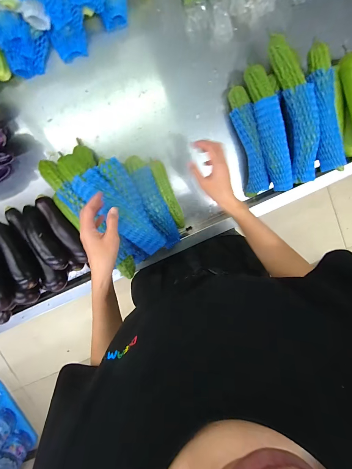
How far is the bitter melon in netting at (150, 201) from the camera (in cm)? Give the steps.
Opposite edges: (132, 156), (174, 245)
Physical span ≈ 26.0 cm
Apparent span = √((174 − 132)² + (245 − 156)²) = 98 px
Focal length ≈ 230 px
Depth = focal length × physical span / apparent span = 230 × 26.0 / 98 = 61.0 cm
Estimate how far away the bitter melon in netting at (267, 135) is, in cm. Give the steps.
Opposite edges: (255, 64), (286, 190)
Physical span ≈ 33.5 cm
Apparent span = √((286 − 255)² + (190 − 64)²) = 130 px
Depth = focal length × physical span / apparent span = 230 × 33.5 / 130 = 59.3 cm
